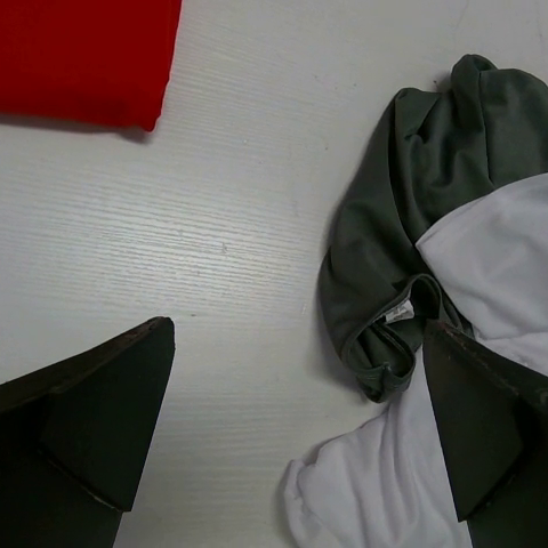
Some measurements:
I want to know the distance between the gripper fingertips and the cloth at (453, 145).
27.9 cm
